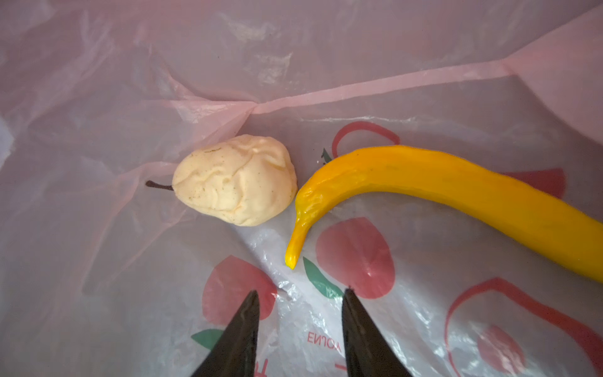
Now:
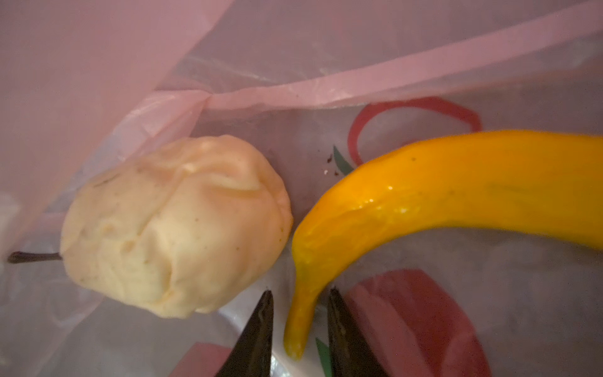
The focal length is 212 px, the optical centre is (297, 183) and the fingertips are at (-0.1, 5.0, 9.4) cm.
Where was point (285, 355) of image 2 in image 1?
[285, 268]
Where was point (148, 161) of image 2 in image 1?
[234, 143]
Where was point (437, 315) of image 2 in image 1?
[371, 241]
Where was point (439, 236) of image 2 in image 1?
[372, 198]
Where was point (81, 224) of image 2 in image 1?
[192, 169]
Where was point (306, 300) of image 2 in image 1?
[301, 231]
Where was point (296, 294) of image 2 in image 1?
[296, 227]
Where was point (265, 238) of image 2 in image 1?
[284, 192]
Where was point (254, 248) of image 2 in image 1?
[279, 194]
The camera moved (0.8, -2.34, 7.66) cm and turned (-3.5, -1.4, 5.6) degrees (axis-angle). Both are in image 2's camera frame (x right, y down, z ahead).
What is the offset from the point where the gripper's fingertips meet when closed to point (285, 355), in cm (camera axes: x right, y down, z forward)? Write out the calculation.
In image 1: (285, 268)
Lens distortion: small
With the camera's turn undone = (285, 268) rotated by (3.5, 1.4, -5.6) degrees = (298, 254)
Shift in y = 254 - 355 = -101 px
Pixels from centre = 254 - 183 = 71 px
Depth = (focal length · move down - pixels from centre · move ahead) / shift = (212 · (-2.34) - 71 · 7.66) / (-101) = (-496.08 - 543.86) / (-101) = -1039.94 / (-101) = 10.3 cm
Right of the camera ≈ -0.6 cm
Down from the camera ≈ 7.9 cm
From the fingertips = (right, down, depth) - fingertips = (-0.6, 7.9, 10.3) - (-0.1, 5.0, 9.4) = (-0.5, 2.9, 0.9) cm
Between the fingers? no
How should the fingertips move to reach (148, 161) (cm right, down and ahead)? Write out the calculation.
In image 1: (234, 143)
Lens distortion: small
With the camera's turn undone = (234, 143) rotated by (3.5, 1.4, -5.6) degrees = (235, 136)
Shift in x = 235 - 148 = 87 px
Pixels from centre = 235 - 297 = -62 px
Depth = (focal length · move right - pixels from centre · move ahead) / shift = (212 · 0.8 - (-62) · 7.66) / 87 = (169.6 - (-474.92)) / 87 = 644.52 / 87 = 7.4 cm
Right of the camera = (x - centre x) · depth / focal length = (148 - 297) · 7.4 / 212 = -5.2 cm
Down from the camera = (y - centre y) · depth / focal length = (161 - 183) · 7.4 / 212 = -0.8 cm
From the fingertips = (right, down, depth) - fingertips = (-5.2, -0.8, 7.4) - (-0.1, 5.0, 9.4) = (-5.1, -5.8, -2.0) cm
Between the fingers? no
